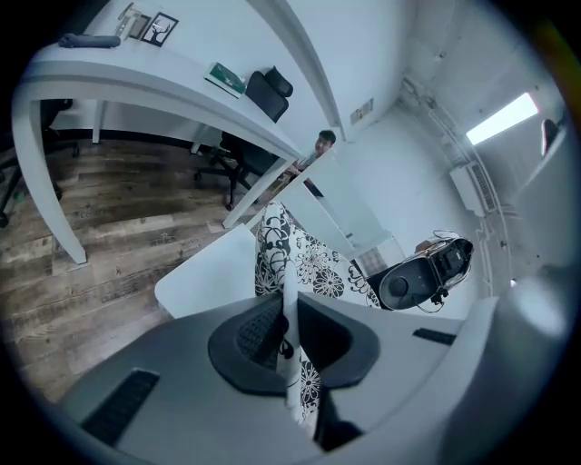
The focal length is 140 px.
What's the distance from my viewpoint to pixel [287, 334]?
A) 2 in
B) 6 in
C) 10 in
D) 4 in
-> D
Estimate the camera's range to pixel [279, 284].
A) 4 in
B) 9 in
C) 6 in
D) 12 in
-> A
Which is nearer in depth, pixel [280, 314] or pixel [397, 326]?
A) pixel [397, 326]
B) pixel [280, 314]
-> A
